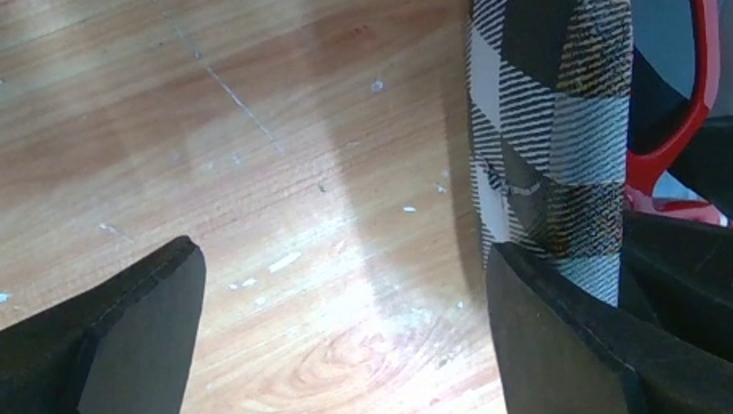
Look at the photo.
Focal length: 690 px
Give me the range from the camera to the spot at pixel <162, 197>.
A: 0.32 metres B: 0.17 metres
B: 0.17 metres
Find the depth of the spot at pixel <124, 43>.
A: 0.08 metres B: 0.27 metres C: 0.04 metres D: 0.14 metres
D: 0.14 metres
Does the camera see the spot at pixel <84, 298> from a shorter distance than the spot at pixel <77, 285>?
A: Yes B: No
A: Yes
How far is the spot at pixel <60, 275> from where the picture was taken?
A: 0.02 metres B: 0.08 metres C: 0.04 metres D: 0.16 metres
D: 0.16 metres
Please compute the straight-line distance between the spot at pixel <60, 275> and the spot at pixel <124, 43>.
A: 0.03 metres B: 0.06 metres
B: 0.06 metres
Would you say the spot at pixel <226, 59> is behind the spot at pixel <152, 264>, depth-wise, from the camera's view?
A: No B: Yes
B: Yes
